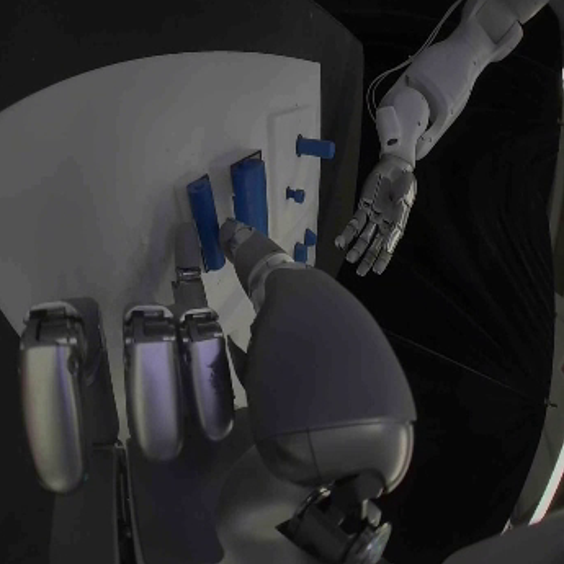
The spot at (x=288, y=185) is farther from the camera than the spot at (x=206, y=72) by 130 mm.
